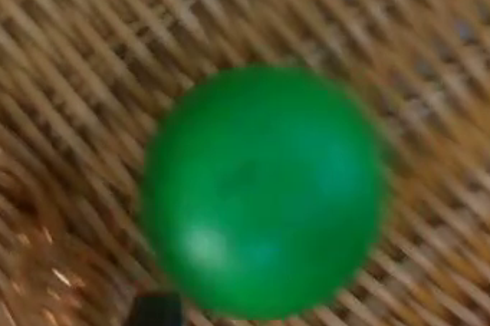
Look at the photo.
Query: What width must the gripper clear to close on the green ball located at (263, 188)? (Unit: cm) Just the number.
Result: 4.5
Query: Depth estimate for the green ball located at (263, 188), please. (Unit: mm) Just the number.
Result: 149
